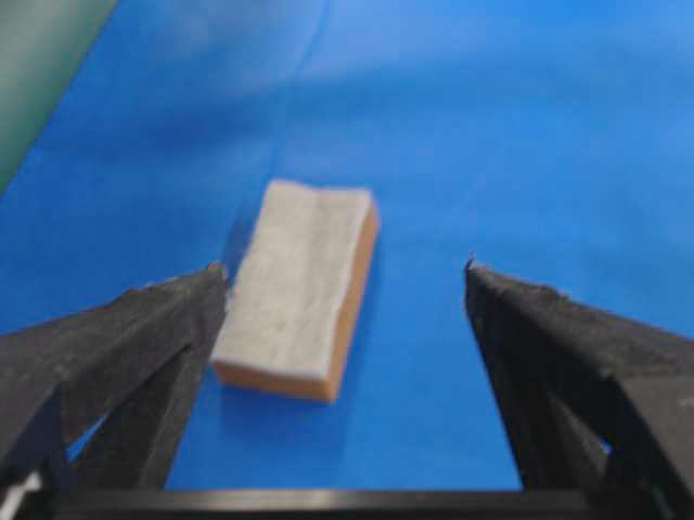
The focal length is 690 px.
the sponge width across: 6.1 centimetres
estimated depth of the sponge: 30.7 centimetres
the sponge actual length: 10.2 centimetres
